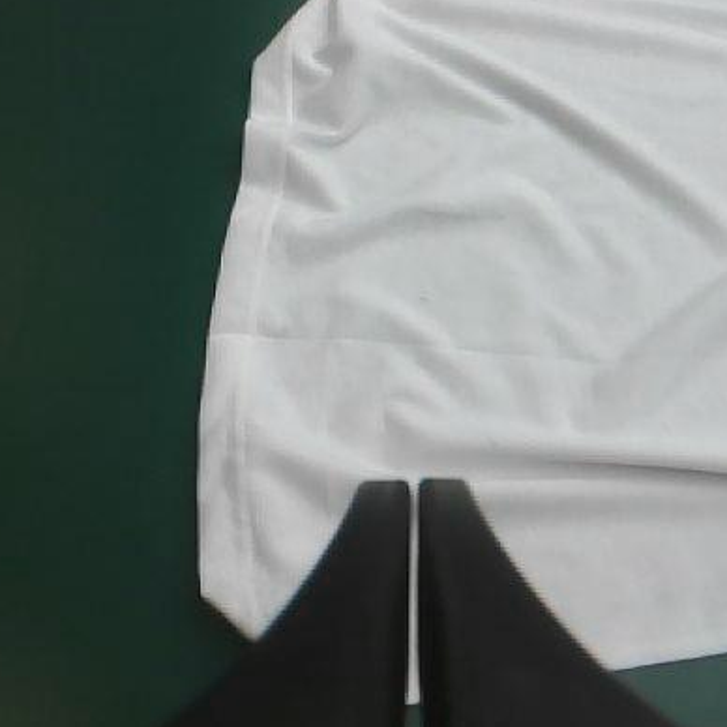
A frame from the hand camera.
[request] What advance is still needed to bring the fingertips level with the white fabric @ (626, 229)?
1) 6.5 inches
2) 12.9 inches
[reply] 2
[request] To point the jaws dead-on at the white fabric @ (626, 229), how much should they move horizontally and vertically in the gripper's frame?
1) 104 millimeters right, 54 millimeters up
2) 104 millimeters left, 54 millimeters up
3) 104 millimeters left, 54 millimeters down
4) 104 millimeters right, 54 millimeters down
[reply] 4
